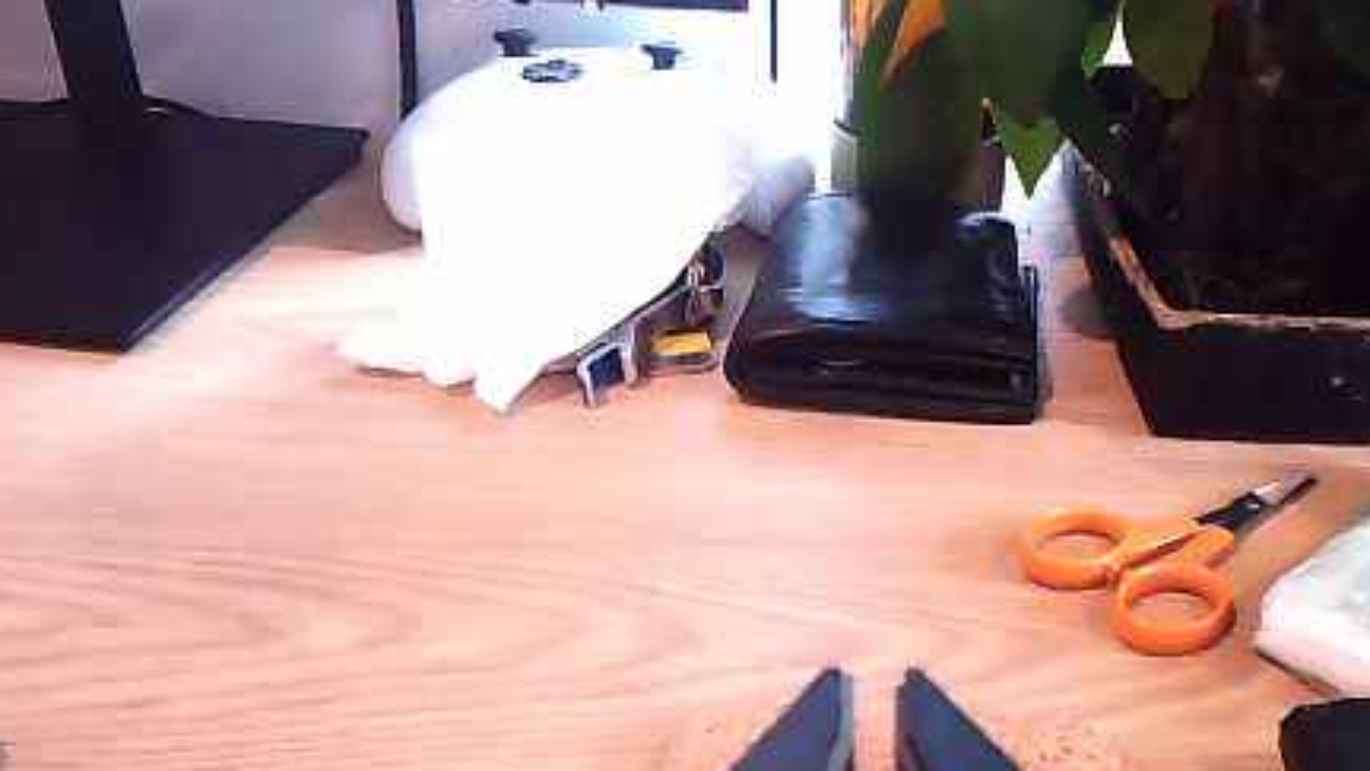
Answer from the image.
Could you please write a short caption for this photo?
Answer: A wooden desk holds a black wallet, orange-handled scissors, a potted plant and a crumpled white cloth or tissue beside a white game controller.
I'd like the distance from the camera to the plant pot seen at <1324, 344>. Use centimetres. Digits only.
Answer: 39.6
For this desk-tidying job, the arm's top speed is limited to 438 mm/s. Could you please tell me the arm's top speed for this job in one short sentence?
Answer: The arm's top speed is 438 mm/s.
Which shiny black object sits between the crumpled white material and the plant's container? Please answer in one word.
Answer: Wallet
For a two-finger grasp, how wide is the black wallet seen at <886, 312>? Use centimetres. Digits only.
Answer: 9.0
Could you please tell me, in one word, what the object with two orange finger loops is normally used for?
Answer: Cutting
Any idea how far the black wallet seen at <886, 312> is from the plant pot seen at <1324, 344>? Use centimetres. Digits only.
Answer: 12.3
